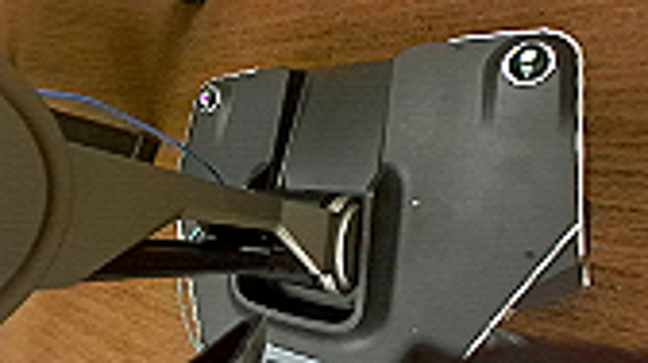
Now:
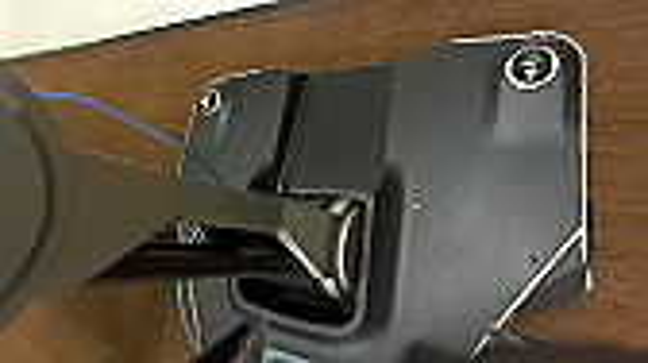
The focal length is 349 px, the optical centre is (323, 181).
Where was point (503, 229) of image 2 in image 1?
[500, 225]
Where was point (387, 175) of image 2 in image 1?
[387, 172]
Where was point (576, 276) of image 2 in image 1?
[573, 272]
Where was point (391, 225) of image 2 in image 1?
[389, 222]
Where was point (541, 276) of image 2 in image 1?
[538, 272]
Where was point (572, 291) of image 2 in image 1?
[570, 287]
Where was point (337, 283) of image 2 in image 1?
[336, 280]
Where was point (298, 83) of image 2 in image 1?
[298, 79]
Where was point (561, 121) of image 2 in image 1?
[558, 117]
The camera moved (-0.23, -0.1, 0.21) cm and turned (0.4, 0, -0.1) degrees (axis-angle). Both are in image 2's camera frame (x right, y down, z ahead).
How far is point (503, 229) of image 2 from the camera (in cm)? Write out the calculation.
Same point in image 1: (500, 225)
Lens distortion: small
With the camera's turn undone = (500, 225) rotated by (-0.4, 0, 0.1) degrees = (500, 228)
Disparity in x = 500 - 503 = -3 px, too small to triangulate
Depth ≈ 40.2 cm
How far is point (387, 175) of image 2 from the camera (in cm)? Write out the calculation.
Same point in image 1: (387, 172)
Lens distortion: small
With the camera's turn undone = (387, 172) rotated by (-0.4, 0, 0.1) degrees = (387, 175)
Disparity in x = 387 - 387 = 0 px, too small to triangulate
Depth ≈ 47.3 cm
